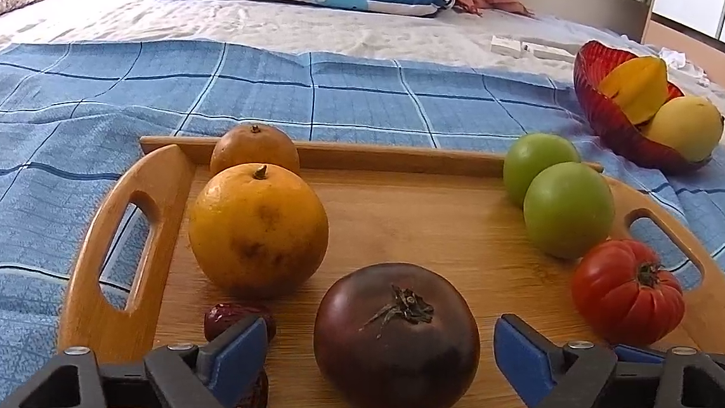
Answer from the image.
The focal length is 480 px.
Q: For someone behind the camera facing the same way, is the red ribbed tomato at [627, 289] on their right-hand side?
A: Yes
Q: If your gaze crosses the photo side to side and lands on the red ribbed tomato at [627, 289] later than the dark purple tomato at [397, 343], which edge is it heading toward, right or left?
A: Right
